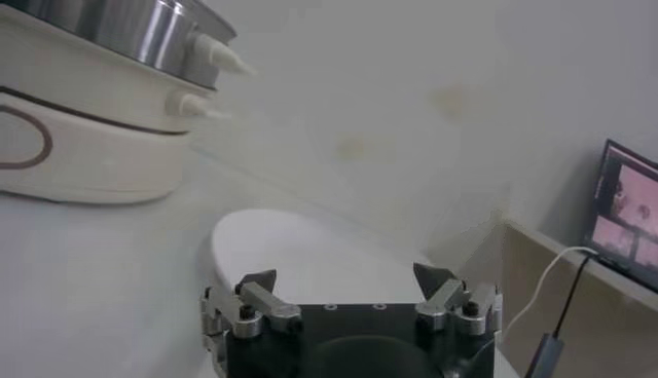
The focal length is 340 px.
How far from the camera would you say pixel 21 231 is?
26.3 cm

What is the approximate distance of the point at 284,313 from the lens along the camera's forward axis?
14.9 centimetres

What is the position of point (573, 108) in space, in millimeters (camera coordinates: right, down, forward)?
(521, -183, 733)

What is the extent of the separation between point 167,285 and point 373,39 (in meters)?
0.588

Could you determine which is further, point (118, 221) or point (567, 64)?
point (567, 64)

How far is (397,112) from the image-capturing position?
71.0 centimetres

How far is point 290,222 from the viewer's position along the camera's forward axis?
0.485 meters

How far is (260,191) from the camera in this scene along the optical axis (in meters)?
0.639

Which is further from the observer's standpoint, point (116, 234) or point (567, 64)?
point (567, 64)

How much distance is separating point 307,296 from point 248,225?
12.0cm

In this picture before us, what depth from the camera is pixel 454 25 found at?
674 mm

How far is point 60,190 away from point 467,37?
0.710 metres

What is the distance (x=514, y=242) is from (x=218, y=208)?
24.49 inches

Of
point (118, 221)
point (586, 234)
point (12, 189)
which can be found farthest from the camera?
point (586, 234)

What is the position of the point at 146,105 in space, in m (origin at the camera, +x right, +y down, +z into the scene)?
(-0.176, -0.083, 0.321)

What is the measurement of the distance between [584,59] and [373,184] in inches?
20.12

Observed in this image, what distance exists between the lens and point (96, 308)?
22.7 cm

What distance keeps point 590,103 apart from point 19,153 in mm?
948

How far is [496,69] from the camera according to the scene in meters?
0.700

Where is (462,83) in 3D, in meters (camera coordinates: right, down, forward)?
(0.268, -0.226, 0.704)

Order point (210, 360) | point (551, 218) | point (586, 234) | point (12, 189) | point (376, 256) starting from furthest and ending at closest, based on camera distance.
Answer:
point (551, 218) > point (586, 234) > point (376, 256) > point (12, 189) > point (210, 360)

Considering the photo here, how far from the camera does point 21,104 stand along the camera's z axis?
0.264 meters

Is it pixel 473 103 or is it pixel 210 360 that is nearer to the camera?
pixel 210 360
